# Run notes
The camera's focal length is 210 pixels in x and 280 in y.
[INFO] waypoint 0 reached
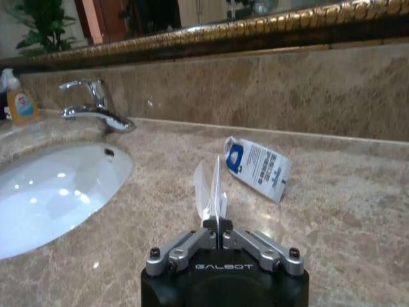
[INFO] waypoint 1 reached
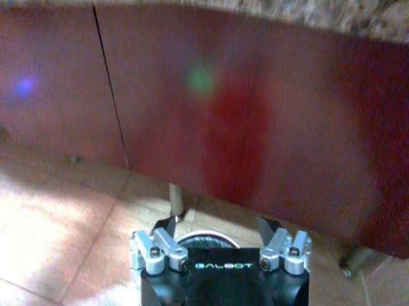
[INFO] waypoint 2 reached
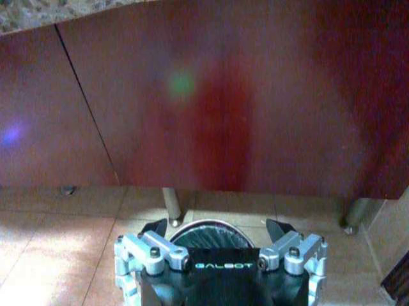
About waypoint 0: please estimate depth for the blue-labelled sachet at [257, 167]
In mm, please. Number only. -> 321
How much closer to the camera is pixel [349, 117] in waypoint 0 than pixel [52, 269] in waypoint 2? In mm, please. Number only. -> 333
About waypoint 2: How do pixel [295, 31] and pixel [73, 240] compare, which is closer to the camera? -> pixel [295, 31]
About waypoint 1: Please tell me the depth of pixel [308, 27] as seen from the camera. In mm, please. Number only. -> 325
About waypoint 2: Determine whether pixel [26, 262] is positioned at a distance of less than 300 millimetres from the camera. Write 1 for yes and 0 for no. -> 0
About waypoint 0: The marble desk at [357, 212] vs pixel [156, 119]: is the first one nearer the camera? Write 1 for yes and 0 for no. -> 1
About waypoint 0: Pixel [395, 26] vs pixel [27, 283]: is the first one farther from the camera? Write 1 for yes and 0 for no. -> 1
